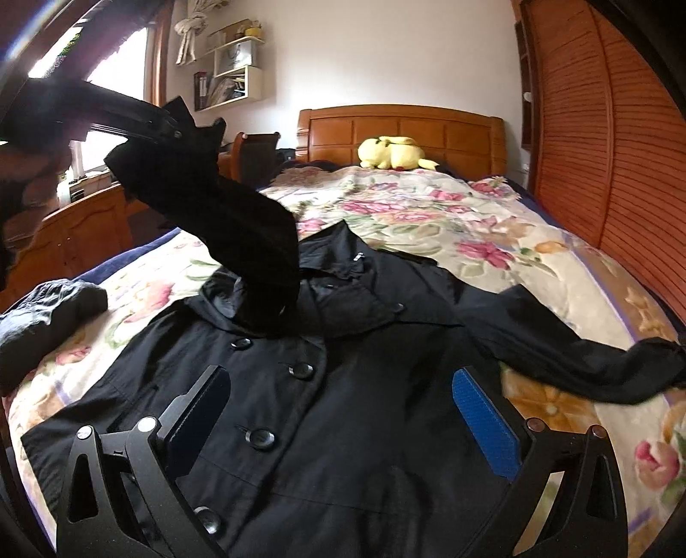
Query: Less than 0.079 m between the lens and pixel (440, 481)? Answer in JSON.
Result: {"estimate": false}
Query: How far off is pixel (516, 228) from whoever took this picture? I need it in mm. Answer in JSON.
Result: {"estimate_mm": 614}
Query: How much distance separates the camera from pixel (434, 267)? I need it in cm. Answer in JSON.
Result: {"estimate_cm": 42.2}
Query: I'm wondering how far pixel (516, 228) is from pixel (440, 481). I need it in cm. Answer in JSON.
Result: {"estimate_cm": 69.8}
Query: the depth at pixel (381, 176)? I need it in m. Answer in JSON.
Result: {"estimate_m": 1.316}
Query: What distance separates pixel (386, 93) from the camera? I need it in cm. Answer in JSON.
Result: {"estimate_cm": 143.6}
